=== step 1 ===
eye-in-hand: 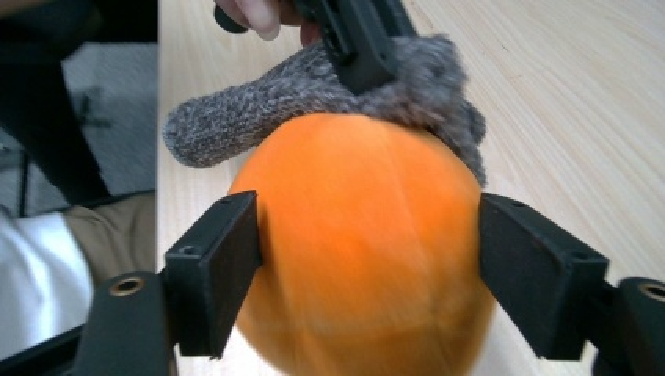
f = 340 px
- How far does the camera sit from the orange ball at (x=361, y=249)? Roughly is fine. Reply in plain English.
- 9 cm from the camera.
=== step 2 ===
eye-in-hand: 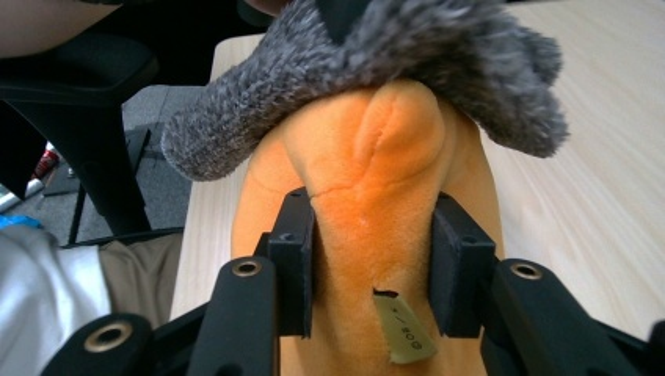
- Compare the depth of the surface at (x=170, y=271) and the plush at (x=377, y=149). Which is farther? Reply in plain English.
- Farther: the surface at (x=170, y=271)
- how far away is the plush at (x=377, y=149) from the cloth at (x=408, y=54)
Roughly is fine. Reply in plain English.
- I get 3 cm.
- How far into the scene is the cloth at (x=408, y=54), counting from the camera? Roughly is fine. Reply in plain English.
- Around 8 cm.
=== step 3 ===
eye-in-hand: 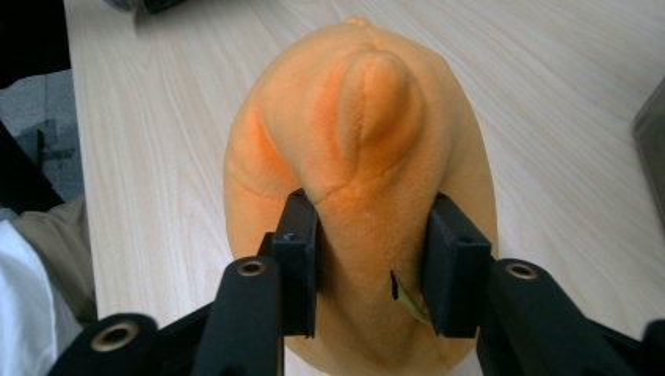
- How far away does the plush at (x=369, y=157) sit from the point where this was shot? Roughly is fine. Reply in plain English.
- That's 8 cm.
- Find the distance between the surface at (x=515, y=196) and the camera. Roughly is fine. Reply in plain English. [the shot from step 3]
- I'd say 22 cm.
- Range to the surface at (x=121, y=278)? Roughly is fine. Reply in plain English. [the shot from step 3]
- The depth is 21 cm.
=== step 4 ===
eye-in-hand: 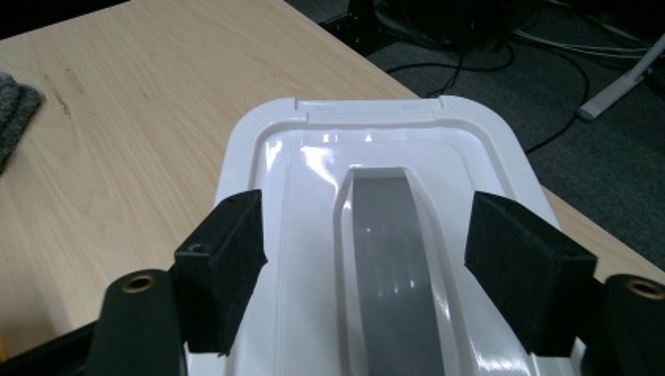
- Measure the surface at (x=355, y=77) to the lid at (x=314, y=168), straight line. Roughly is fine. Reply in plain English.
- roughly 28 cm
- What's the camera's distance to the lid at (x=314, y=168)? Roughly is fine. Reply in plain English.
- The lid at (x=314, y=168) sits about 19 cm away.
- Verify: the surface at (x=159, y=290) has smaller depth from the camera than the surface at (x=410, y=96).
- Yes.
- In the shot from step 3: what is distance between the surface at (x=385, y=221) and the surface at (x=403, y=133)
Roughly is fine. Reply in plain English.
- My estimate is 2 cm.
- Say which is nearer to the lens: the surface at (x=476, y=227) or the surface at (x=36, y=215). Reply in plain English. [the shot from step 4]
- Should be the surface at (x=476, y=227).
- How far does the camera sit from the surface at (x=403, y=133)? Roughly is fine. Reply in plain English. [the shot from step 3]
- I'd say 8 cm.
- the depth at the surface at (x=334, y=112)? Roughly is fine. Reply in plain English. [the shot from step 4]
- 21 cm, roughly.
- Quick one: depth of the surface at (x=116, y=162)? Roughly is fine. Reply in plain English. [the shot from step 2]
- About 42 cm from the camera.
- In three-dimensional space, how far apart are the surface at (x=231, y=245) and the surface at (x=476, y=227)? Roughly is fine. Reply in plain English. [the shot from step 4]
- Best guess: 7 cm.
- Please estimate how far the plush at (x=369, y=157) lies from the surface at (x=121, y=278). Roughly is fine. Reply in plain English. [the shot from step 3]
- 20 cm or so.
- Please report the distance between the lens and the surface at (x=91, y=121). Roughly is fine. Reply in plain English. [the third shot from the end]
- Maybe 35 cm.
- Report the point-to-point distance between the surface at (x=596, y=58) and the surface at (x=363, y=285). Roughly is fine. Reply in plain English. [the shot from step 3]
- My estimate is 31 cm.
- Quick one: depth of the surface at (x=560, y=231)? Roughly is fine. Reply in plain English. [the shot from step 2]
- Depth: 23 cm.
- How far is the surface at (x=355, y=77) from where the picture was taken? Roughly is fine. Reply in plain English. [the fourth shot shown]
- 44 cm from the camera.
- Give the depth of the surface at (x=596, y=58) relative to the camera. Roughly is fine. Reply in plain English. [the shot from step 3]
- Roughly 28 cm.
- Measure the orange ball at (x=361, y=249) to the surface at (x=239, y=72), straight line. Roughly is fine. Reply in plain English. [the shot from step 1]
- Approximately 29 cm.
